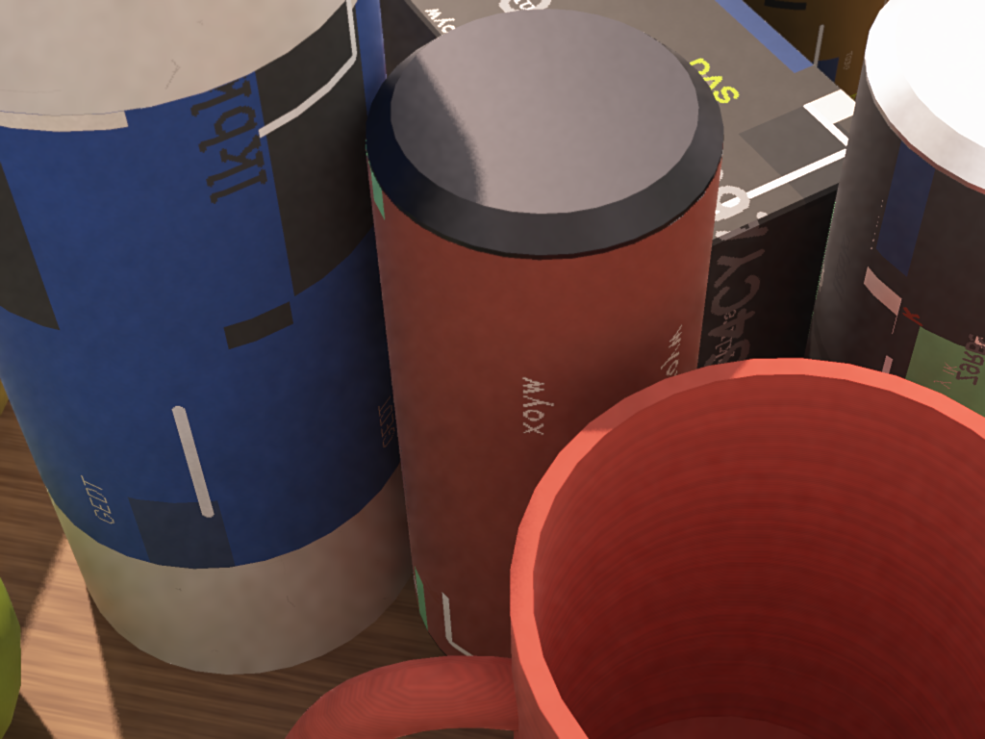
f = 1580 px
- Less than 40 cm between the lens and the can at (x=528, y=271)?
[A] Yes [B] No
- [A]
- Which one's further back, the spot at (x=543, y=56) or the spot at (x=755, y=700)?
[A] the spot at (x=543, y=56) [B] the spot at (x=755, y=700)
- [B]
- How far is the spot at (x=604, y=546) from me, looking through this camera?
[A] 24.6 cm [B] 11.3 cm
- [A]
